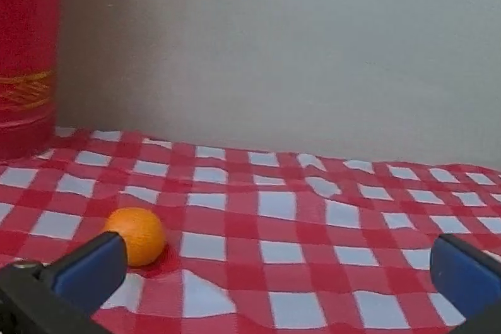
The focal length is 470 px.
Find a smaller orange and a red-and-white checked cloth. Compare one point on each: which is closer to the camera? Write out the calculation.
Smaller orange: pixel (142, 234), depth ≈ 27.3 cm
Red-and-white checked cloth: pixel (293, 257), depth ≈ 32.6 cm
Comparison: 27.3 < 32.6
Closer: smaller orange
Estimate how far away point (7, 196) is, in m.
0.320
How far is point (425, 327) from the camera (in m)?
0.265
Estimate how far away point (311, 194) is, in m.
0.403
